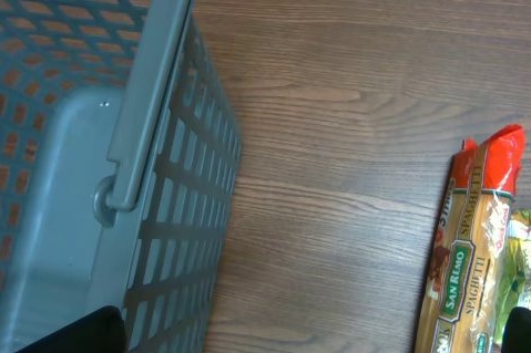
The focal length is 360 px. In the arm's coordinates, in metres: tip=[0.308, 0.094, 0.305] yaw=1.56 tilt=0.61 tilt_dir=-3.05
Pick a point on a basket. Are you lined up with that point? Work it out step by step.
Basket: at (98, 144)
Spot straight below the gripper: (325, 271)
Offset right in the image: about -0.272 m
Offset up in the image: about 0.147 m
Image right, in the arm's axes = (cos(yaw), sin(yaw)) = (cos(1.56), sin(1.56)) = (0.011, 1.000)
Image up, in the arm's axes = (-sin(yaw), cos(yaw)) = (-1.000, 0.011)
Move = offset right * image right + offset up * image up = -0.272 * (0.011, 1.000) + 0.147 * (-1.000, 0.011) = (-0.150, -0.270) m
New position = tip + move = (0.308, 0.094) + (-0.150, -0.270) = (0.158, -0.176) m
Length of the move = sqrt((-0.150)^2 + (-0.270)^2) = 0.309 m
Lined up (within 0.02 m)? 0.309 >= 0.02, so no
